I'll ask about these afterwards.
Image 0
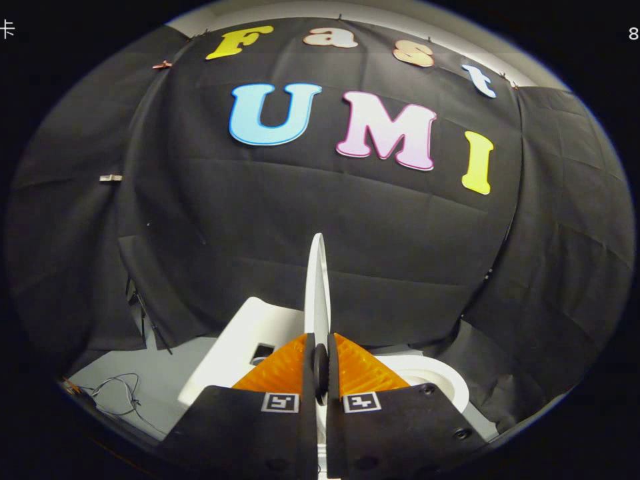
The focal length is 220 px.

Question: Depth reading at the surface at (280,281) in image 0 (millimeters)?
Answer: 855

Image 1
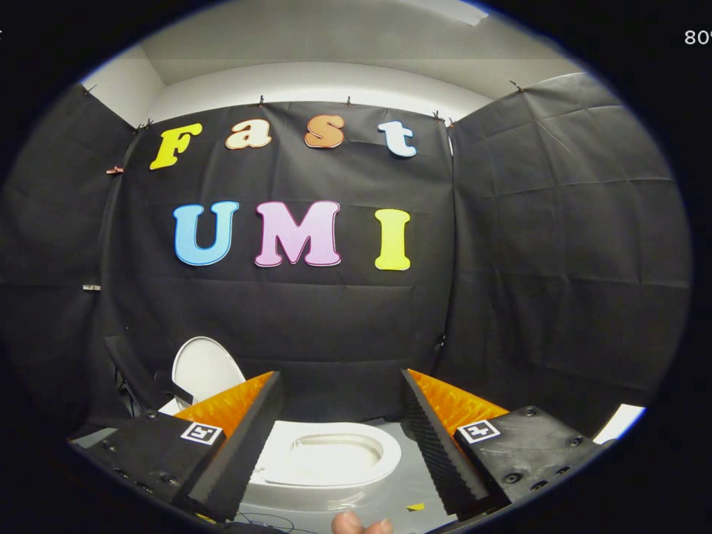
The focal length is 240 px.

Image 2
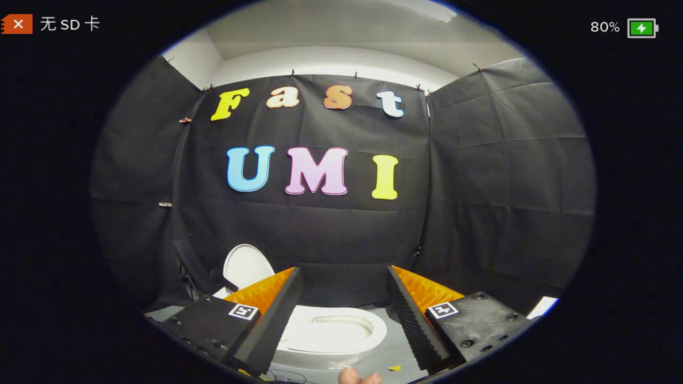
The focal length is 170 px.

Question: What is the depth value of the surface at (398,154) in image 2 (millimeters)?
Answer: 1046

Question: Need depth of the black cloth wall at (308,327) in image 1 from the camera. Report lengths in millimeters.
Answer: 986

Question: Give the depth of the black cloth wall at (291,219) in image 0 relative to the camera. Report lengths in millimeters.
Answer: 773

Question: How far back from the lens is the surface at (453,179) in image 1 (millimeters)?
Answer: 1085

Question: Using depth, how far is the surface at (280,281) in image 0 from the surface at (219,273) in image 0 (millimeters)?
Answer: 275

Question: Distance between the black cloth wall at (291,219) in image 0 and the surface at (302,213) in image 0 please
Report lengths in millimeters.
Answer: 50

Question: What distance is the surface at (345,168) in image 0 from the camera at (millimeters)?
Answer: 711

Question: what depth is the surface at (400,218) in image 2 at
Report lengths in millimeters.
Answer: 1044

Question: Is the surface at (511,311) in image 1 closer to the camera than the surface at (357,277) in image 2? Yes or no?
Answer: Yes

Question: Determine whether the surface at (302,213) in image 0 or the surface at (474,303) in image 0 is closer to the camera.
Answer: surface at (302,213) in image 0

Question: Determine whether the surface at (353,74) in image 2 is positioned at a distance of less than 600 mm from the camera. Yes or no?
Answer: No

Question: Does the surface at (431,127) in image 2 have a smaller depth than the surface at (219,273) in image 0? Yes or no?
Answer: No

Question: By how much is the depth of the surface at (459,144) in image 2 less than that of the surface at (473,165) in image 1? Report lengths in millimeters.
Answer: 133

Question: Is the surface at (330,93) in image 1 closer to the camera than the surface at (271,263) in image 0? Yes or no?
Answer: No

